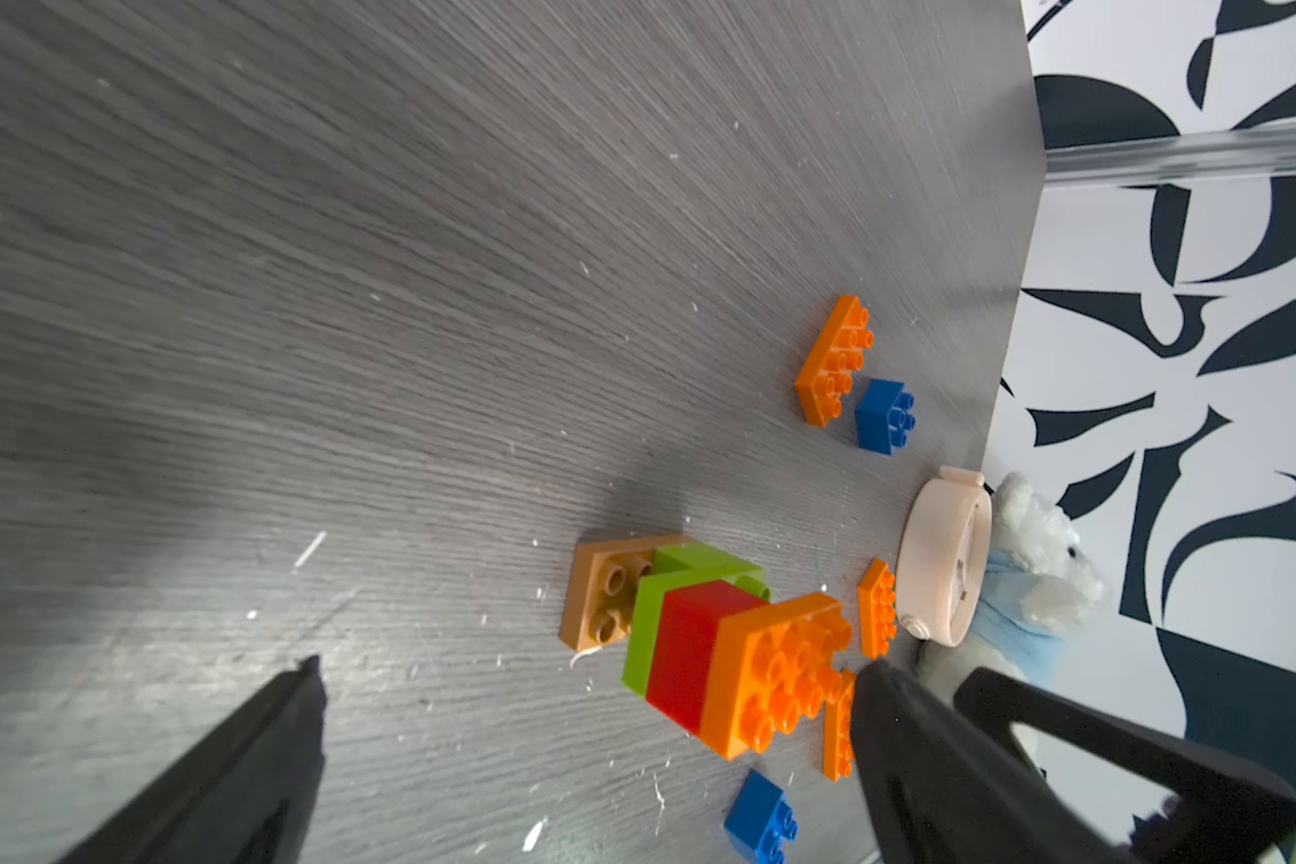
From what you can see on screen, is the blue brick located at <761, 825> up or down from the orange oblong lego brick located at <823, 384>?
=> Down
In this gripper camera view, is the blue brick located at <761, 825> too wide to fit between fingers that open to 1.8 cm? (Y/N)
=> Y
